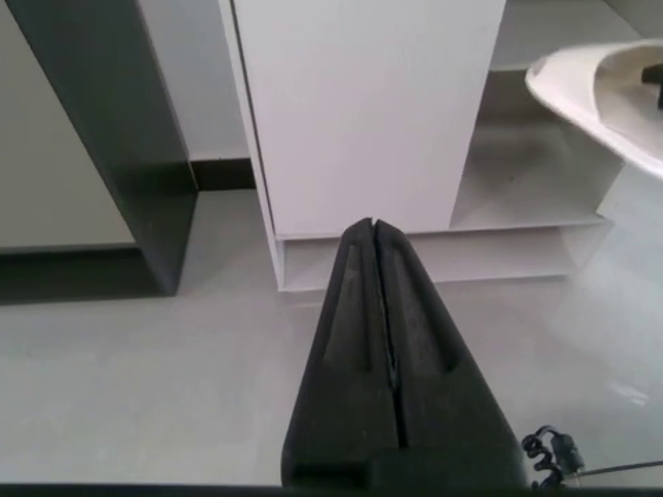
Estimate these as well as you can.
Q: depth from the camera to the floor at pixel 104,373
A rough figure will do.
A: 70 centimeters.
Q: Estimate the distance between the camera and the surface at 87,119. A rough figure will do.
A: 54 centimeters.
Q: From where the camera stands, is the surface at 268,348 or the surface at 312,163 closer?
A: The surface at 312,163.
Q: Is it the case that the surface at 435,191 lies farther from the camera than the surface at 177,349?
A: No.
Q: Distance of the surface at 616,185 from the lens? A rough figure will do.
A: 63 centimeters.
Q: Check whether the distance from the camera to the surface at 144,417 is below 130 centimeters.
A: Yes.
